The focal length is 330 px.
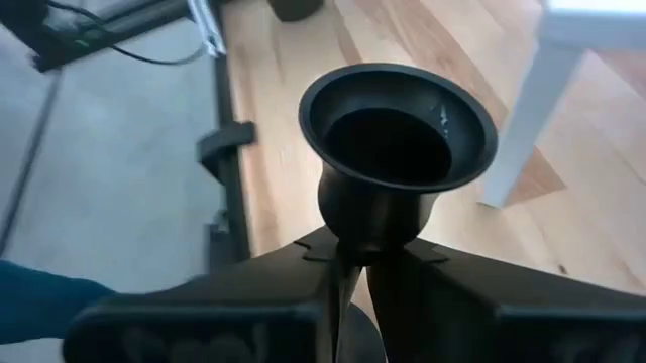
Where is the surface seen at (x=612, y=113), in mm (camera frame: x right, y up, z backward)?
(219, 52, -246)

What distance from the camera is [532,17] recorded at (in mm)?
311

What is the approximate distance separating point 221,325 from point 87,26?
1.997 ft

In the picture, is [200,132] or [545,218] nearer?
[545,218]

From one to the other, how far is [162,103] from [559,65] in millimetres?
1995

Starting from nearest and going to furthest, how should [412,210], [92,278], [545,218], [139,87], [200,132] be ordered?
[412,210] → [545,218] → [92,278] → [200,132] → [139,87]

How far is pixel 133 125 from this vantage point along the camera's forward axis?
177.5 cm

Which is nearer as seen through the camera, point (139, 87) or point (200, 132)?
point (200, 132)

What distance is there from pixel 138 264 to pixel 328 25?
52.04 inches

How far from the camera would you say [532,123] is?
0.151 metres

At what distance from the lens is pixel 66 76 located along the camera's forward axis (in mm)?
2202

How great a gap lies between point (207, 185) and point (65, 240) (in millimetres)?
727

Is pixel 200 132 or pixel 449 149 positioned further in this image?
pixel 200 132

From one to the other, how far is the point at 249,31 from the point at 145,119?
1.625m

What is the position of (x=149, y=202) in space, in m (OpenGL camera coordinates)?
(-0.788, -0.089, -1.479)

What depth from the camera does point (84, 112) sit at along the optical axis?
6.375 ft

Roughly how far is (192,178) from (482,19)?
1.391m

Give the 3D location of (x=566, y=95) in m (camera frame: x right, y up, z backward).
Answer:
(0.196, 0.071, -0.262)

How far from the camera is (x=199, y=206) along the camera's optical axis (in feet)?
4.581

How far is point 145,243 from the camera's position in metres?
1.373

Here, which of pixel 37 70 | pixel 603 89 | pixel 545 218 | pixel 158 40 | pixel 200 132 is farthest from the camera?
pixel 158 40

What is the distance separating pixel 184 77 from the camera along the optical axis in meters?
1.884

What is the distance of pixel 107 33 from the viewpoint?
0.474 metres
